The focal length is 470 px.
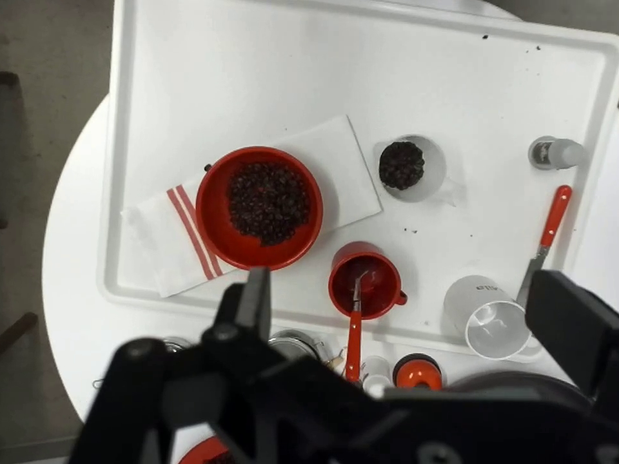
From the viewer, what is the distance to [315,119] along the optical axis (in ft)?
2.079

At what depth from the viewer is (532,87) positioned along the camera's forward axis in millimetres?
618

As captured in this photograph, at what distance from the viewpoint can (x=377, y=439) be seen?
3.02 inches

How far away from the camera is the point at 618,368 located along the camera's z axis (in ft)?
0.322

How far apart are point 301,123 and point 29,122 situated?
3.928 ft

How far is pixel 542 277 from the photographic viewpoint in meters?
0.154

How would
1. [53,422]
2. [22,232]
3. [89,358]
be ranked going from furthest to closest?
[53,422] > [22,232] > [89,358]

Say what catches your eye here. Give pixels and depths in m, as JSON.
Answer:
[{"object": "spoon", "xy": [354, 341], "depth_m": 0.543}, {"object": "red bowl", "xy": [215, 209], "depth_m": 0.638}, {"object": "folded cloth", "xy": [340, 154], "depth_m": 0.638}, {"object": "white tray", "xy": [307, 70], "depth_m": 0.622}]

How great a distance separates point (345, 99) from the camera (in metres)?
0.628

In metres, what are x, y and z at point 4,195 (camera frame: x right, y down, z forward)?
(-0.971, -0.116, 1.504)

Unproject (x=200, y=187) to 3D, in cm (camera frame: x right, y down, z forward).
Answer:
(-14.0, -5.8, 61.1)

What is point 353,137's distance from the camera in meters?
0.633

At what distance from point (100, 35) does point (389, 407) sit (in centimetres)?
157.9

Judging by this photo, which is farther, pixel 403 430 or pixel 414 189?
pixel 414 189

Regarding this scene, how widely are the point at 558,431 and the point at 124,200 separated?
65.9cm

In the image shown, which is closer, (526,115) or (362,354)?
(526,115)

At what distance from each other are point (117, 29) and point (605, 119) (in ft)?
2.092

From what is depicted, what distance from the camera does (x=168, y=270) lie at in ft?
2.227
